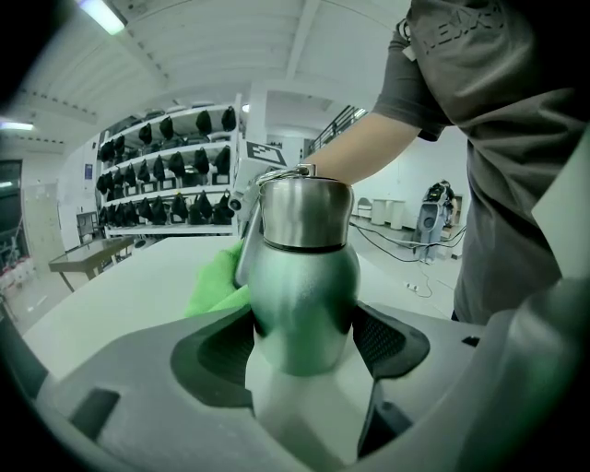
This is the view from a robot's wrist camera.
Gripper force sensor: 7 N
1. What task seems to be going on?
Gripping a bottle
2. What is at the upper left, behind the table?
It is a white shelving rack holding rows of dark items.
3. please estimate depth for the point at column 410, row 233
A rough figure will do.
It's roughly 2.8 metres from the lens.
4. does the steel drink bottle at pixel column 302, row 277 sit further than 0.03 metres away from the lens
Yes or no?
yes
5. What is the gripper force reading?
The gripper force reading is 7 N.
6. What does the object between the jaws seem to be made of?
Metal, likely stainless steel
